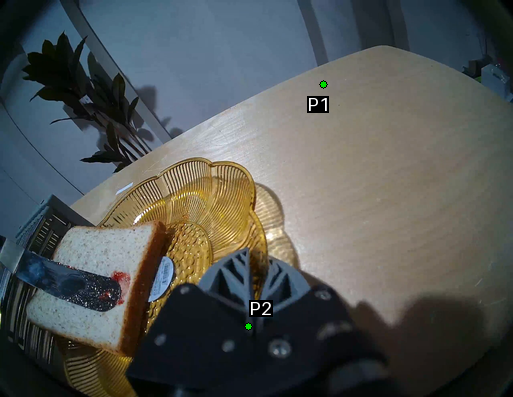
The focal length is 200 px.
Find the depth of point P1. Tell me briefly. 260 mm.
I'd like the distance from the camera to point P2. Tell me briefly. 61 mm.
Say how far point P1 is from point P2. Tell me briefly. Somewhere around 302 mm.
